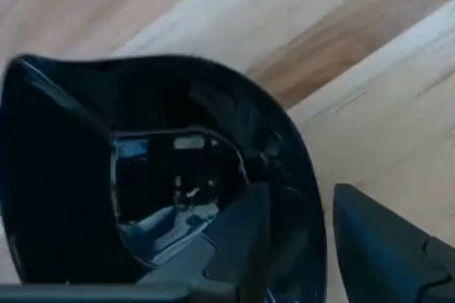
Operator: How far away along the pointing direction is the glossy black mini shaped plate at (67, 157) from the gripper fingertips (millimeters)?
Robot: 9 millimeters.
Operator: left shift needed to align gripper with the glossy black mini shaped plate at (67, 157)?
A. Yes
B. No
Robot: A
